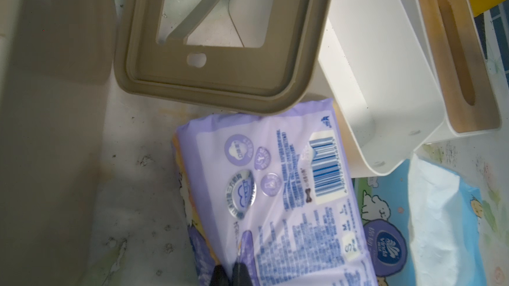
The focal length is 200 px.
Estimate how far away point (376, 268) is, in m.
0.15
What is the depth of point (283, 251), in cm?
8.5
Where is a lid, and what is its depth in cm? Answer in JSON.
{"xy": [255, 78], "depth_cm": 9.6}
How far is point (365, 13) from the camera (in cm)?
18.8
